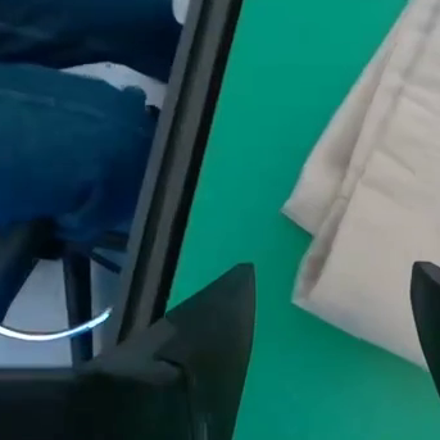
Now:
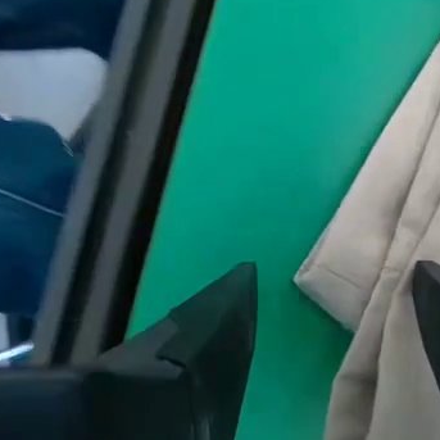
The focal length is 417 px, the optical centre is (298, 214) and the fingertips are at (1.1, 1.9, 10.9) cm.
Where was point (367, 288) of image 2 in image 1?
[324, 209]
